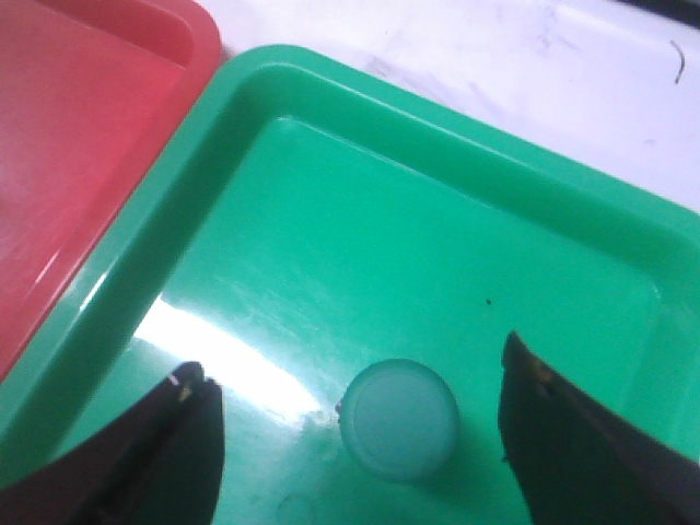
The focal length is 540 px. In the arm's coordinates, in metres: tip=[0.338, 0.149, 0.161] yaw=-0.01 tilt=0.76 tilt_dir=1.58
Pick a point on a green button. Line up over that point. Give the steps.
Green button: pixel (399, 415)
Spot straight below the gripper: (364, 422)
Offset right in the image ≈ 0.012 m
Offset up in the image ≈ 0.001 m
Image right, in the arm's axes = (cos(yaw), sin(yaw)) = (cos(-0.01), sin(-0.01)) = (1.000, -0.010)
Image up, in the arm's axes = (-sin(yaw), cos(yaw)) = (0.010, 1.000)
Move = offset right × image right + offset up × image up = 0.012 × (1.000, -0.010) + 0.001 × (0.010, 1.000) = (0.012, 0.001) m
New position = tip + move = (0.338, 0.149) + (0.012, 0.001) = (0.350, 0.150) m
Length of the move = √(0.012² + 0.001²) = 0.012 m
Lined up already (within 0.02 m)? 0.012 < 0.02, so yes
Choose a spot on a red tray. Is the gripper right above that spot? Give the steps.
Red tray: pixel (103, 77)
Spot straight below the gripper: (364, 422)
Offset right in the image ≈ -0.138 m
Offset up in the image ≈ 0.191 m
Image right, in the arm's axes = (cos(yaw), sin(yaw)) = (cos(-0.01), sin(-0.01)) = (1.000, -0.010)
Image up, in the arm's axes = (-sin(yaw), cos(yaw)) = (0.010, 1.000)
Move = offset right × image right + offset up × image up = -0.138 × (1.000, -0.010) + 0.191 × (0.010, 1.000) = (-0.136, 0.192) m
New position = tip + move = (0.338, 0.149) + (-0.136, 0.192) = (0.202, 0.341) m
Length of the move = √((-0.136)² + 0.192²) = 0.235 m
Lined up (within 0.02 m)? 0.235 ≥ 0.02, so no
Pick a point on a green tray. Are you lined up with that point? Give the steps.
Green tray: pixel (326, 224)
Spot straight below the gripper: (364, 422)
Offset right in the image ≈ -0.016 m
Offset up in the image ≈ 0.101 m
Image right, in the arm's axes = (cos(yaw), sin(yaw)) = (cos(-0.01), sin(-0.01)) = (1.000, -0.010)
Image up, in the arm's axes = (-sin(yaw), cos(yaw)) = (0.010, 1.000)
Move = offset right × image right + offset up × image up = -0.016 × (1.000, -0.010) + 0.101 × (0.010, 1.000) = (-0.015, 0.101) m
New position = tip + move = (0.338, 0.149) + (-0.015, 0.101) = (0.323, 0.250) m
Length of the move = √((-0.015)² + 0.101²) = 0.102 m
Lined up (within 0.02 m)? 0.102 ≥ 0.02, so no
